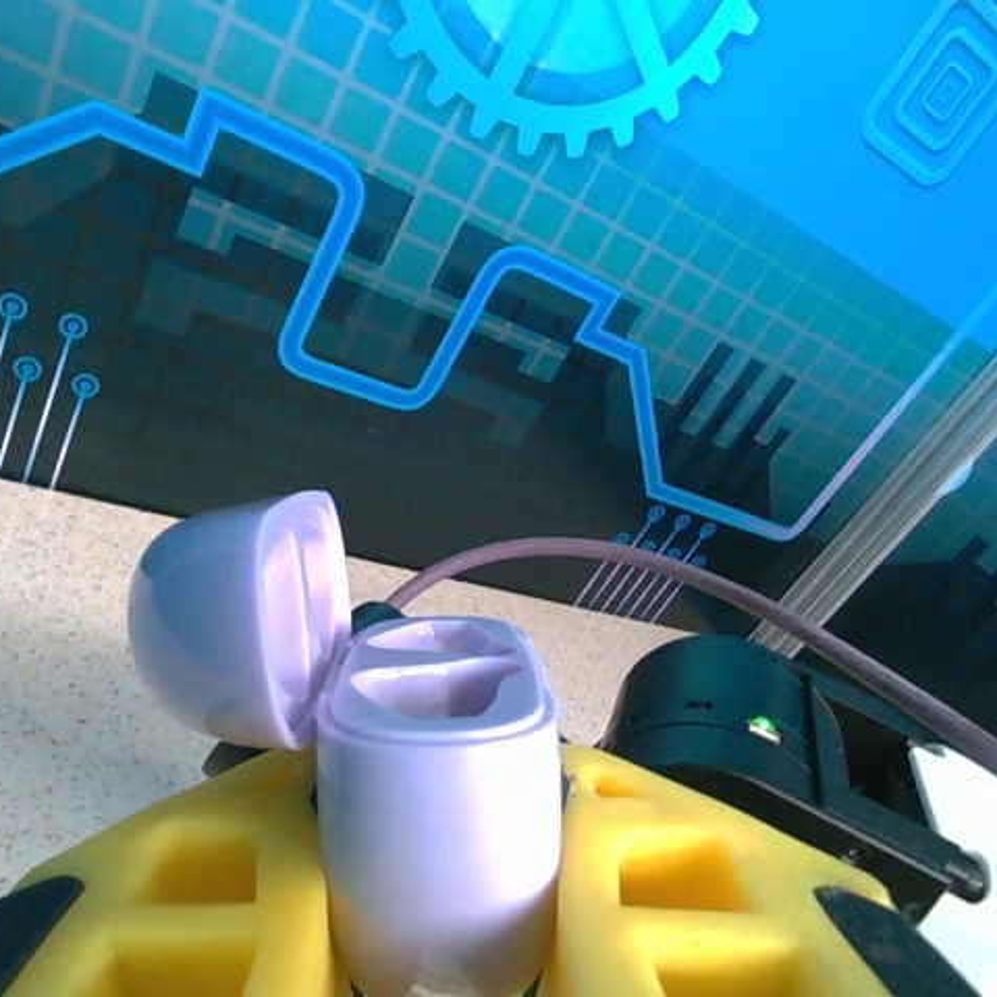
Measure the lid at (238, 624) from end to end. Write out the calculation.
Actual size ~ 2.3 cm
Edges: (238, 507), (238, 744)
Size in pixels = 744 - 507 = 237 px
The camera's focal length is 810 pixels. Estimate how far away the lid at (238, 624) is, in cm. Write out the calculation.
Distance = focal length * actual size / size in pixels = 810 * 2.3 / 237 = 7.9 cm
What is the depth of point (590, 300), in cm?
63.2
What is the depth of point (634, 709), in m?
0.198
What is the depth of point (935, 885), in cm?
15.1
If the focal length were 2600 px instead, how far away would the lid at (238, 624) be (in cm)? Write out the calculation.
Distance = focal length * actual size / size in pixels = 2600 * 2.3 / 237 = 25.2 cm
